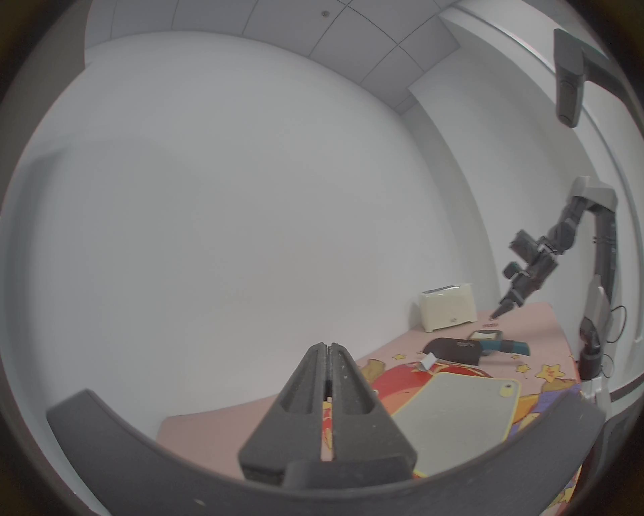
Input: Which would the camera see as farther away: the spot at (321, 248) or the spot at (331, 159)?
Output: spot at (331, 159)
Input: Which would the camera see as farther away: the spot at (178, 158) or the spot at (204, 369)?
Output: spot at (178, 158)
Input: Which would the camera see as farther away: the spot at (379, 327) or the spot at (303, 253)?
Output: spot at (379, 327)
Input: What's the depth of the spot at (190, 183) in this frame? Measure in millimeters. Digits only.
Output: 396
